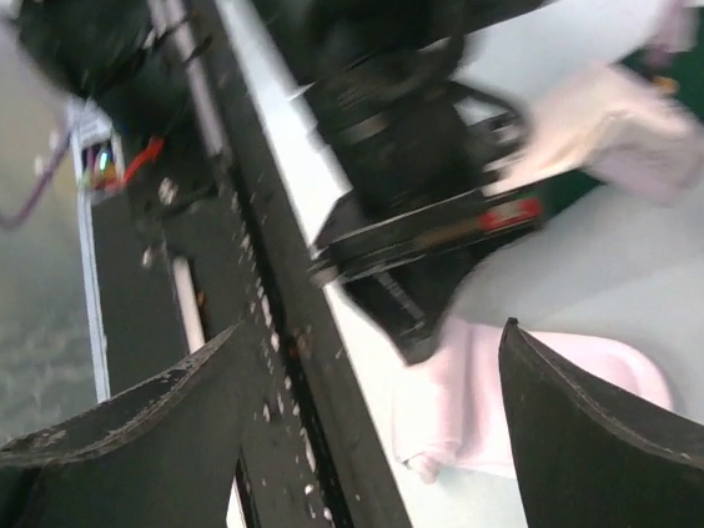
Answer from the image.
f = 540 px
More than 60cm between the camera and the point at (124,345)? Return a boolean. False
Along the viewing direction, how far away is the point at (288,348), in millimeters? 347mm
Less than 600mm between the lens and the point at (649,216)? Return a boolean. True
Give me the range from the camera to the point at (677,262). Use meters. 0.303m
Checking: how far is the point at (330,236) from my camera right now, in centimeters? 22.5cm
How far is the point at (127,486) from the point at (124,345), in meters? 0.324m
